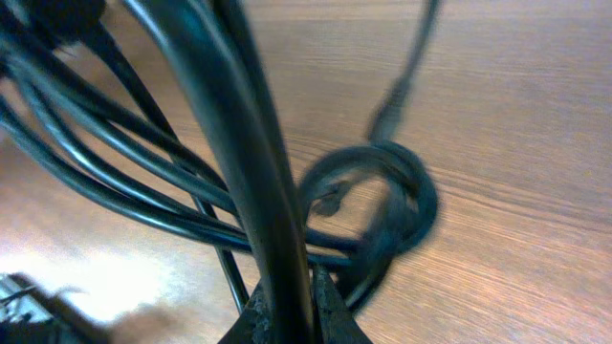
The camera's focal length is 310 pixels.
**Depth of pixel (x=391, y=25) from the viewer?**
It's 48.7 cm away.

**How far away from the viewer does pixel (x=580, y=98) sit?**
Its depth is about 34.2 cm.

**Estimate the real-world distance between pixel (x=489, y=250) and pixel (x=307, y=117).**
Roughly 28.7 cm in a straight line.

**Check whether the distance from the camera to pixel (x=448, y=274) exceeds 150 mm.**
Yep

